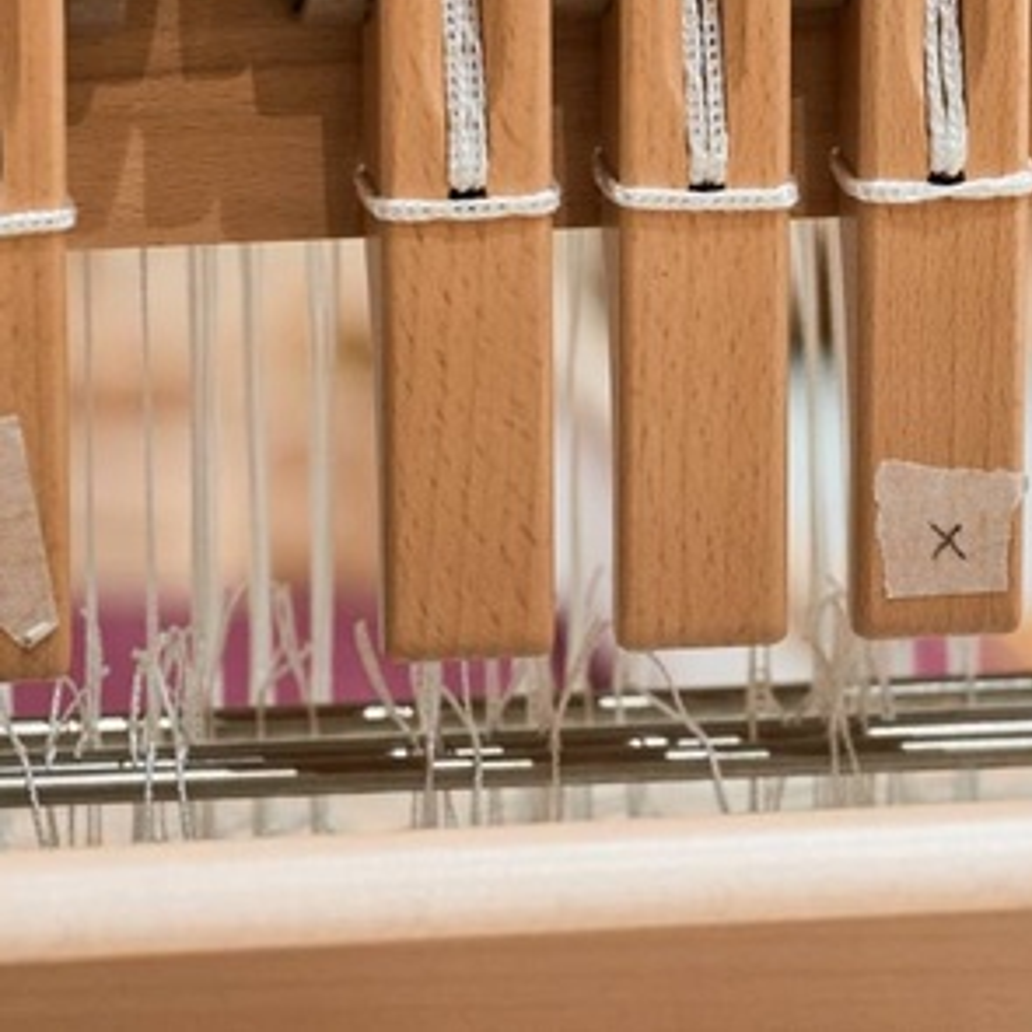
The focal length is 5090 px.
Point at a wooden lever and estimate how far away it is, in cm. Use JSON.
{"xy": [467, 267], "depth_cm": 73.2}
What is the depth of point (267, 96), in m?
0.743
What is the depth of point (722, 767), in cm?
80.6
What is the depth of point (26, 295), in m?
0.718
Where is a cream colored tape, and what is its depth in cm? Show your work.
Position in the image: (946, 529)
Opposite edges: (876, 526), (1012, 533)
Size in the image = √((1012 - 876)² + (533 - 526)²) = 136 px
Real size ≈ 2.0 cm
Distance = focal length × real size / size in the image = 5090 × 2.0 / 136 = 74.9 cm
